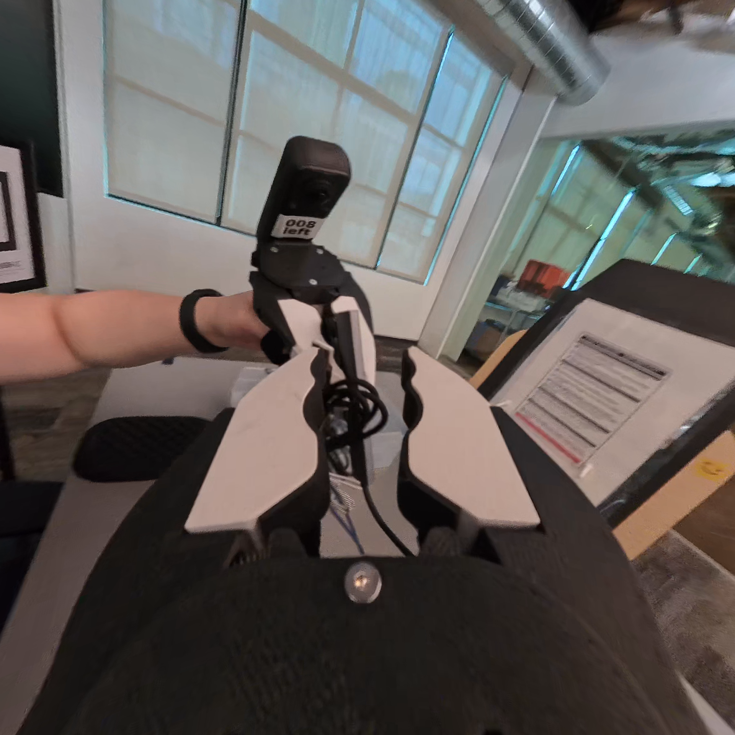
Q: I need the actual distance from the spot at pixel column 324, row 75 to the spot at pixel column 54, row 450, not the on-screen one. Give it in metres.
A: ~2.98 meters
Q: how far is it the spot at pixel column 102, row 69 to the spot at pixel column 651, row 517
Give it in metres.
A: That's roughly 3.17 meters.
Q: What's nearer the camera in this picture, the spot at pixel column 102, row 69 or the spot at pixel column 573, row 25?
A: Closer: the spot at pixel column 102, row 69
